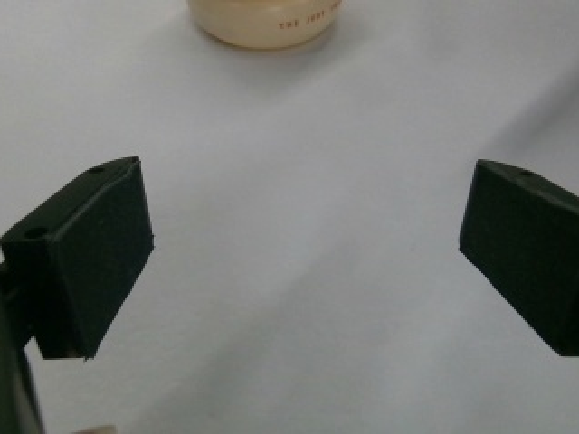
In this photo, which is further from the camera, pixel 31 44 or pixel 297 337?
pixel 31 44

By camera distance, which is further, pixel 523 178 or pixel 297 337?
pixel 297 337

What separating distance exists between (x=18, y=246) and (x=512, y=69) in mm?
281

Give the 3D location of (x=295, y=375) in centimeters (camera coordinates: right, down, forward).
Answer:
(0.2, 5.8, 14.3)

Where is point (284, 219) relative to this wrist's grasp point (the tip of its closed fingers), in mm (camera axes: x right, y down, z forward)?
(-5, 6, 73)

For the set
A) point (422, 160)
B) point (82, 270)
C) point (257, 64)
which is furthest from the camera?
point (257, 64)

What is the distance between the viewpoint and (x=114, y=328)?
15.0 centimetres

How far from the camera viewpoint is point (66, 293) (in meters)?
0.067

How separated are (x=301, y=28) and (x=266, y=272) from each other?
15.5 cm

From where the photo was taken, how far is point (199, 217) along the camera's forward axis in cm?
18.0

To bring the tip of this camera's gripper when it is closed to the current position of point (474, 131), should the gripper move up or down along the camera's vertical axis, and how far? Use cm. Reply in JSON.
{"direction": "up", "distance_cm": 4.3}

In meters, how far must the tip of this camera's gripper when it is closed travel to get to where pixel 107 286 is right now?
0.053

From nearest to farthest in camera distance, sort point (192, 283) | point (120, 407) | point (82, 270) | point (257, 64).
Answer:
point (82, 270) → point (120, 407) → point (192, 283) → point (257, 64)

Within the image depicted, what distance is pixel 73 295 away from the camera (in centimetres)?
6.9

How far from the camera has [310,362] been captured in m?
0.145

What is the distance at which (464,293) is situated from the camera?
16.3 cm

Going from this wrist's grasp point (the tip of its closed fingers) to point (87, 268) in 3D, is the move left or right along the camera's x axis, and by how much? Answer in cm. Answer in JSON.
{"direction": "left", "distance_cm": 4.1}

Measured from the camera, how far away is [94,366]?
14.2 cm

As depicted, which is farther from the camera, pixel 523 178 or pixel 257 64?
pixel 257 64

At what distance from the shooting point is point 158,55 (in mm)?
248

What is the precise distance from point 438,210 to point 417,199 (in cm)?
1.1

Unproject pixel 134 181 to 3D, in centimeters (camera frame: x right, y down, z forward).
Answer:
(-3.6, -0.8, 9.1)

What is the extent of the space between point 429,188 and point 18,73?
0.248 m

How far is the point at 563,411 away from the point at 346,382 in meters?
0.077

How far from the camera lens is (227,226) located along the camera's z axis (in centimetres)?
17.8

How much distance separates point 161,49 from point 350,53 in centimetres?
12.1

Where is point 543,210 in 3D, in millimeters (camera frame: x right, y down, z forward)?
(50, -1, 77)
